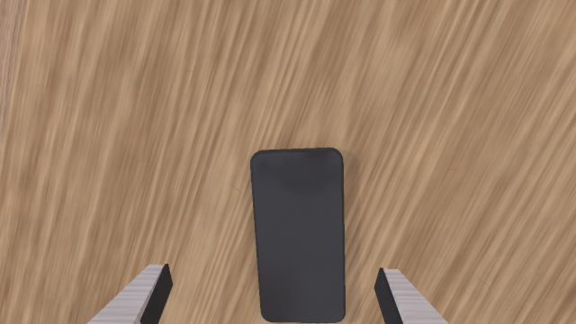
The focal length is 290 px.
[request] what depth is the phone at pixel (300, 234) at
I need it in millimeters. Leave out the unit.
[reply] 236
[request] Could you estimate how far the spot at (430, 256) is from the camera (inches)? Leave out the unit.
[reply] 9.5
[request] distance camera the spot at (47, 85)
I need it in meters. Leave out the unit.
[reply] 0.237
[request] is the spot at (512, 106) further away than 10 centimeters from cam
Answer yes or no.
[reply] yes
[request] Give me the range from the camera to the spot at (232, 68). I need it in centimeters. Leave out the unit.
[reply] 22.5
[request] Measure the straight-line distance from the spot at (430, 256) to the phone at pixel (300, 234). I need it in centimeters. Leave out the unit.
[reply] 11.0
